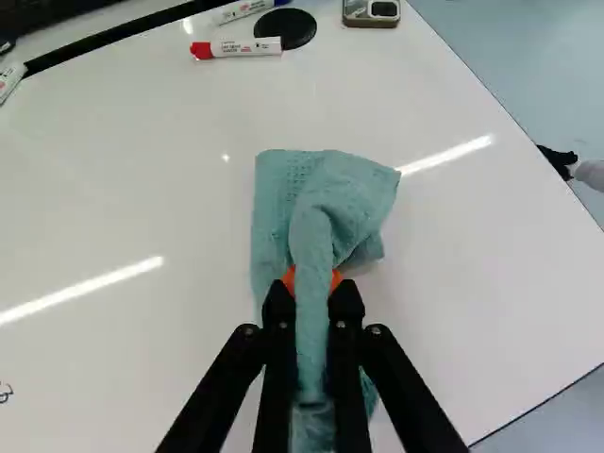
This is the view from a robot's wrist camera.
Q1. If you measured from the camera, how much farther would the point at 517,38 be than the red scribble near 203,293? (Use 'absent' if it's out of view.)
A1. absent

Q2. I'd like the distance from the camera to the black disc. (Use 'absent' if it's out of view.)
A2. Around 311 millimetres

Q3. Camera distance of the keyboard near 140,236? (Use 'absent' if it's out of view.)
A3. absent

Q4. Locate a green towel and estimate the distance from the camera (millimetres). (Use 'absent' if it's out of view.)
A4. 335,193, 149 millimetres

